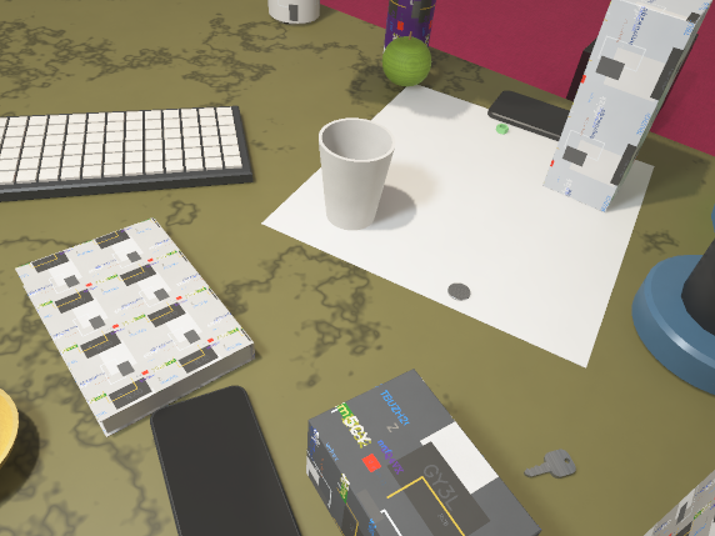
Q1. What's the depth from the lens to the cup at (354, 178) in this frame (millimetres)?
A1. Roughly 532 millimeters

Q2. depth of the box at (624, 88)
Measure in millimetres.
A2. Roughly 556 millimeters

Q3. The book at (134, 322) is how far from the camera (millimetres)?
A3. Roughly 462 millimeters

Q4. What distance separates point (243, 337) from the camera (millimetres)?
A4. Roughly 460 millimeters

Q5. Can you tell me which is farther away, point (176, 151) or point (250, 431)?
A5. Point (176, 151)

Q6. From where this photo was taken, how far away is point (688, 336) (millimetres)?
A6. Roughly 477 millimeters

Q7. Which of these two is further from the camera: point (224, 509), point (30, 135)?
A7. Point (30, 135)

